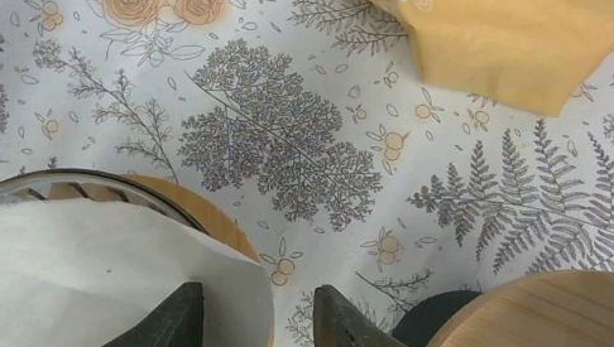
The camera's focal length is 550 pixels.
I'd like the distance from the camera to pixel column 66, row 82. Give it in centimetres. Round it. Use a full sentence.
Pixel column 66, row 82 appears at a camera distance of 32 centimetres.
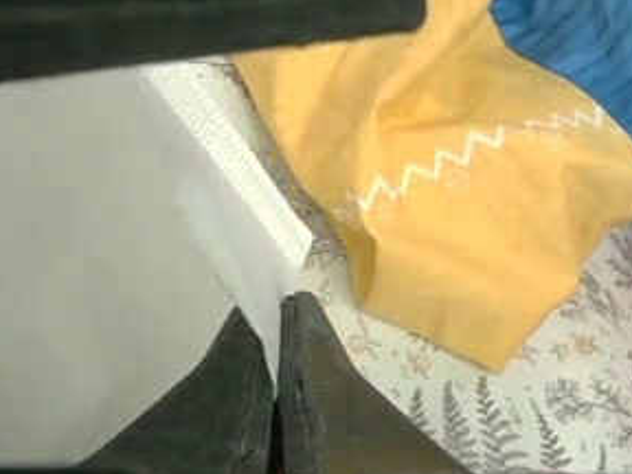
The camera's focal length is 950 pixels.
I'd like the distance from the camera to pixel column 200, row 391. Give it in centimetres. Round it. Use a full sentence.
Pixel column 200, row 391 appears at a camera distance of 10 centimetres.
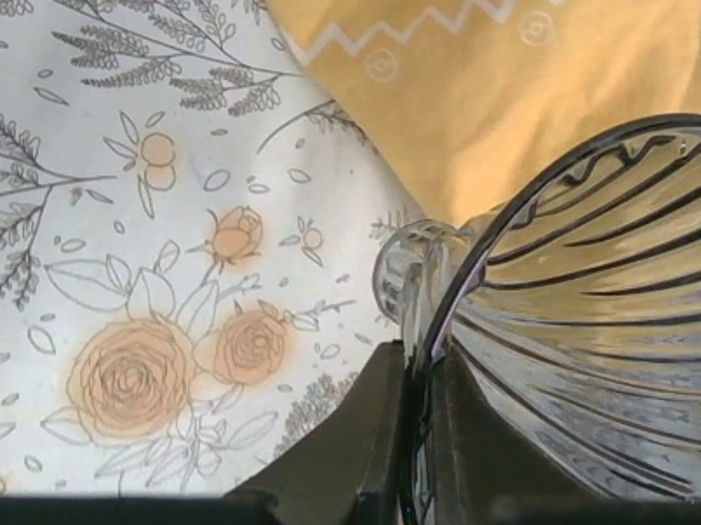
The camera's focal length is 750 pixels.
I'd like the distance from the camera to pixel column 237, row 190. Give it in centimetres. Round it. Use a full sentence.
Pixel column 237, row 190 appears at a camera distance of 25 centimetres.
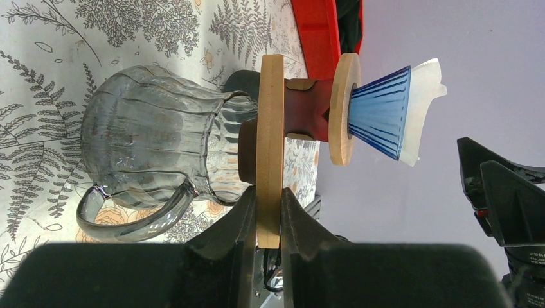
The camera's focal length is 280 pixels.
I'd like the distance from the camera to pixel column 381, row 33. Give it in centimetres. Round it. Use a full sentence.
Pixel column 381, row 33 appears at a camera distance of 76 centimetres.
